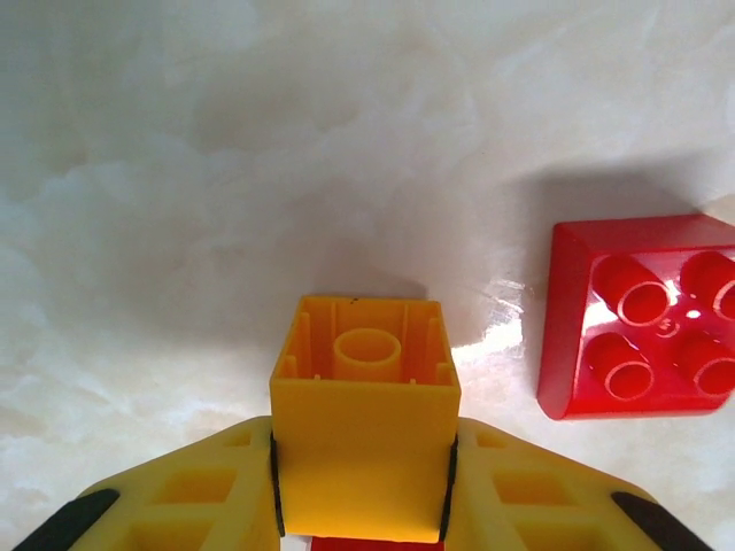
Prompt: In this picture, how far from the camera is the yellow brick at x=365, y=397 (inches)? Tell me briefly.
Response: 2.9 inches from the camera.

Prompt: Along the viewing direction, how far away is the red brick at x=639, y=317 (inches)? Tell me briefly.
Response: Depth: 3.2 inches.

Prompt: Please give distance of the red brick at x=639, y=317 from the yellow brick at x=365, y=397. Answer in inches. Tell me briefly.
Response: Around 2.0 inches, point to point.

